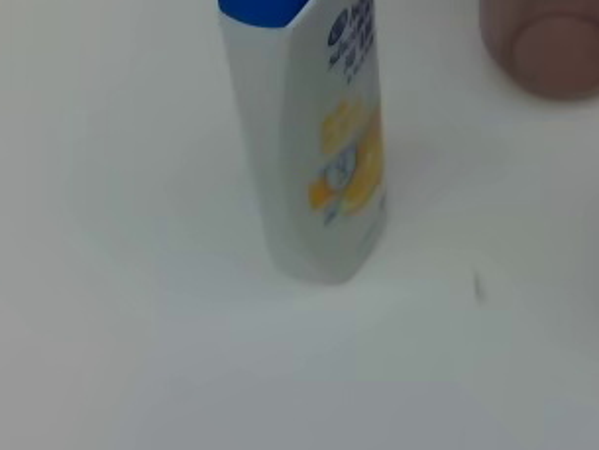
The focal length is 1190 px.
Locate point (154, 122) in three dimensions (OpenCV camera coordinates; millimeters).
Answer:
(-57, -40, 468)

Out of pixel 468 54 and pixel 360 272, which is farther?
pixel 468 54

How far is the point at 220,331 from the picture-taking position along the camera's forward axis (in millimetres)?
417

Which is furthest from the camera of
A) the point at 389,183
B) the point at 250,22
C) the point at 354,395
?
the point at 389,183

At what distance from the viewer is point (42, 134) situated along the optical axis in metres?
0.469

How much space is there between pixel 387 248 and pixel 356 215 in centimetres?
3.5

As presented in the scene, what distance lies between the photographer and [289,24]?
1.032ft

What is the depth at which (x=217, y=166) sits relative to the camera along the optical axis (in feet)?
1.494

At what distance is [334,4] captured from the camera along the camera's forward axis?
32.0 centimetres

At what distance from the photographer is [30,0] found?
50.9 centimetres

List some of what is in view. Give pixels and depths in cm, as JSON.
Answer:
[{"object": "shampoo", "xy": [297, 28], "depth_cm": 31.6}]

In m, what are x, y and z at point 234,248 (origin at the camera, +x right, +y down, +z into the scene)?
(-0.024, 0.009, 0.435)

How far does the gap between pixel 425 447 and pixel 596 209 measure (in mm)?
111

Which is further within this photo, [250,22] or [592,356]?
[592,356]

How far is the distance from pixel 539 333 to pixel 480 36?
0.440 feet

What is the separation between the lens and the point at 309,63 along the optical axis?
32.9 cm

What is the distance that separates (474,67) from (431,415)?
149 millimetres

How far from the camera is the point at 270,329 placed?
16.39 inches
